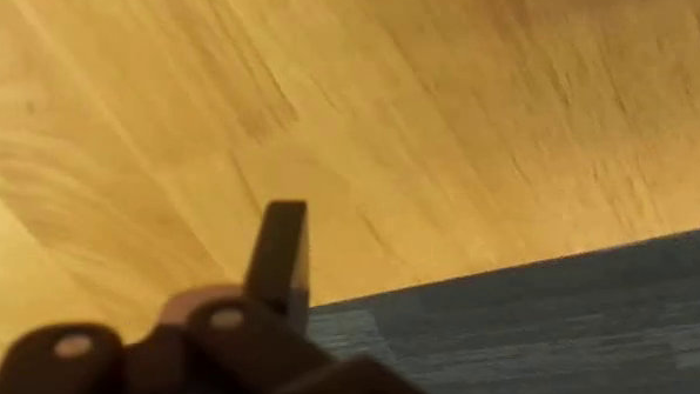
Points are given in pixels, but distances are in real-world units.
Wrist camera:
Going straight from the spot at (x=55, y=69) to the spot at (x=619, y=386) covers 57 in.
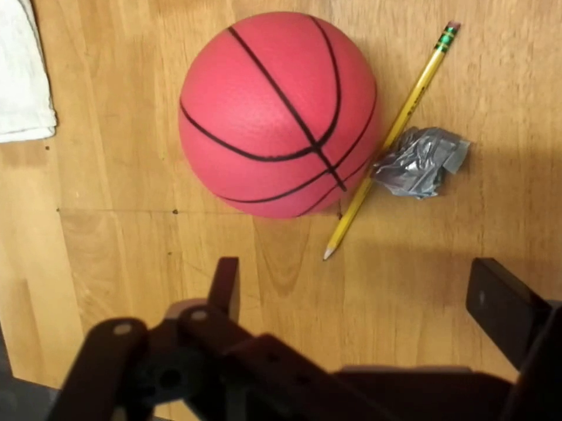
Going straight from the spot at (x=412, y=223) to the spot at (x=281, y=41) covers 6 in.
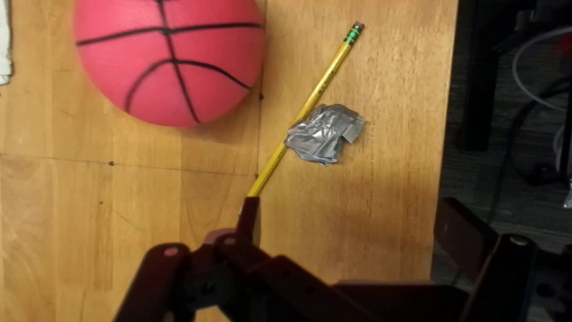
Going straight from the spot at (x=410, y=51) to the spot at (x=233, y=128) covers 6 in.
